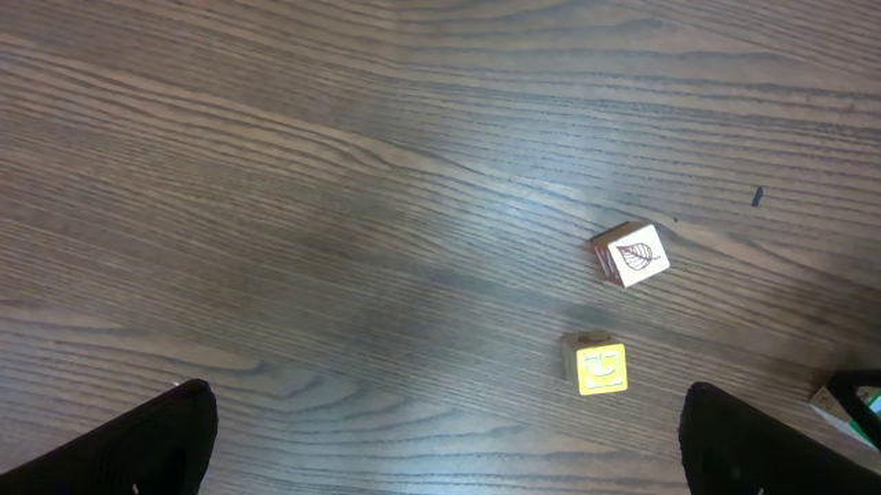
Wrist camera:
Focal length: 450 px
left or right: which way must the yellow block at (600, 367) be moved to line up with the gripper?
left

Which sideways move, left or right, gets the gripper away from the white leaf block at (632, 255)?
left

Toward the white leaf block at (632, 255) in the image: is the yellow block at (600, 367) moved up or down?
up

